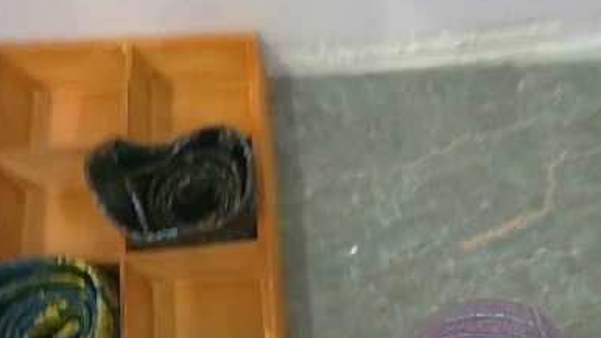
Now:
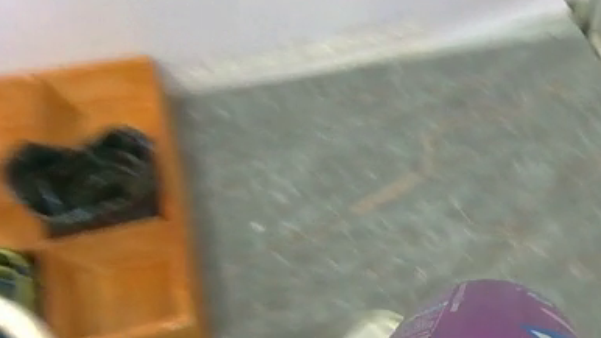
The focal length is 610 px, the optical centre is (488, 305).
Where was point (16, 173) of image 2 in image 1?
[101, 173]
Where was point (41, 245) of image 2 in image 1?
[121, 256]
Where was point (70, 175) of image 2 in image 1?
[160, 175]
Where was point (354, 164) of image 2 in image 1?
[467, 188]
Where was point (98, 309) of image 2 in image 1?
[174, 327]
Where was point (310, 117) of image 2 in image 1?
[423, 124]
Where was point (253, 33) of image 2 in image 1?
[373, 18]
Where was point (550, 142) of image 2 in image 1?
out of view
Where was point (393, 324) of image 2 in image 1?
out of view
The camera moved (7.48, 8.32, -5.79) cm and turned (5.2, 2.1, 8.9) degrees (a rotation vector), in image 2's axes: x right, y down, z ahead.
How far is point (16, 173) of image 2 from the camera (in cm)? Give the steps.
Match in image 1: (101, 173)
Lens distortion: too large to triangulate
Estimated depth ≈ 42.2 cm
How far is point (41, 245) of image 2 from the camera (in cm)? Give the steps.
Match in image 1: (121, 256)
Lens distortion: too large to triangulate
Estimated depth ≈ 42.6 cm
